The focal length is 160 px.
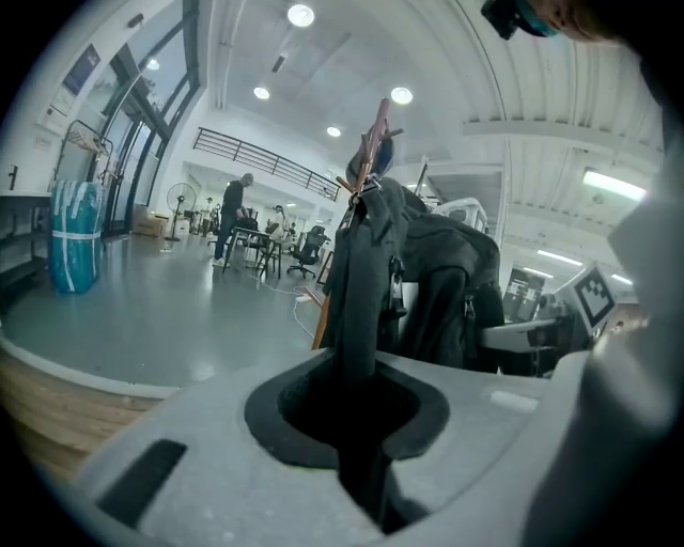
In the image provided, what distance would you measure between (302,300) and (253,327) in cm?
89.1

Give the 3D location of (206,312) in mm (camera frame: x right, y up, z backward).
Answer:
(-1237, -395, -1197)

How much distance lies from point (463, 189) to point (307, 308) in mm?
2013

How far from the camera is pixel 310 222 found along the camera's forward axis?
647.6 cm

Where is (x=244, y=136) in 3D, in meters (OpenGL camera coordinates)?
(-3.270, 4.493, -3.969)

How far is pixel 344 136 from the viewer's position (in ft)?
16.836

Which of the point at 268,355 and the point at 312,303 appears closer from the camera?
the point at 268,355

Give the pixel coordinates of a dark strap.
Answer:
[357,288]

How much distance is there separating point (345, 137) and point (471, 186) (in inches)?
246.85

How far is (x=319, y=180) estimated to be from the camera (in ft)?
20.202

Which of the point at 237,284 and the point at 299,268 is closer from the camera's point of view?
the point at 237,284

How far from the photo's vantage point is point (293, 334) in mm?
1341

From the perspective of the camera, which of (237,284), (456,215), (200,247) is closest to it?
(456,215)

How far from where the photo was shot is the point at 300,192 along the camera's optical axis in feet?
19.327

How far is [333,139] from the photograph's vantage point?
537.6cm

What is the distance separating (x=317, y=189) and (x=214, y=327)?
6.455m

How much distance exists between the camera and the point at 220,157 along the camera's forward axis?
3820mm

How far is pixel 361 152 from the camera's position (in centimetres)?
44.9
